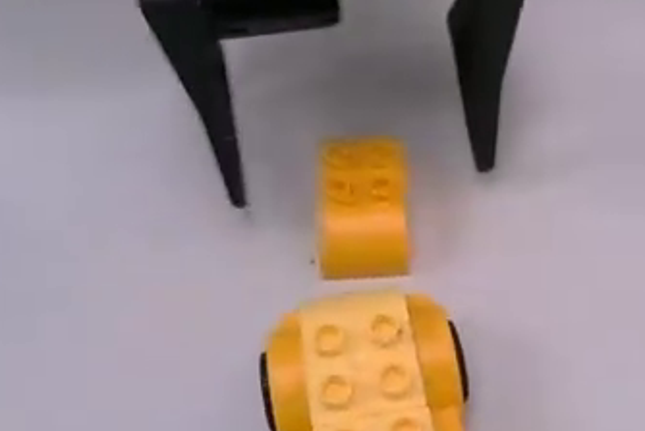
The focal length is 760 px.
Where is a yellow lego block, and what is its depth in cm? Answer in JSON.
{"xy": [364, 172], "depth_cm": 27.9}
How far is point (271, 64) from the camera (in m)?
0.351
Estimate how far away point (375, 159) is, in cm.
28.2
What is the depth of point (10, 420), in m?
0.246
